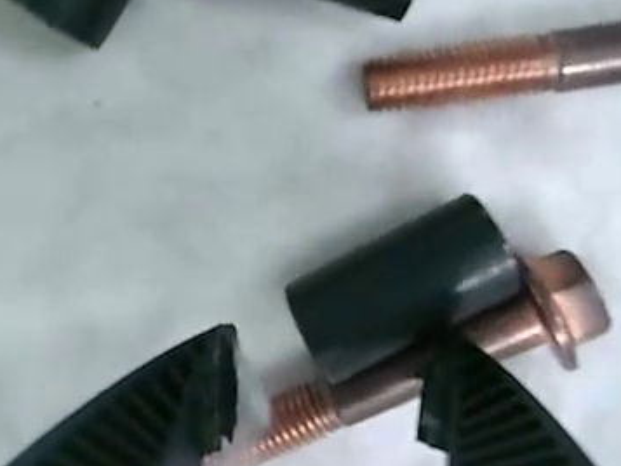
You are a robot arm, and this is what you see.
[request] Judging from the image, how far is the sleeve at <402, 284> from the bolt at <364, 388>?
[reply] 2.0 centimeters.
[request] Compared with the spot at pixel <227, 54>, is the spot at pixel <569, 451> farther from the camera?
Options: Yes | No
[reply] No
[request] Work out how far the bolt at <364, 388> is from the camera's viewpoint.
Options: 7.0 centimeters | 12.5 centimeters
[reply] 12.5 centimeters
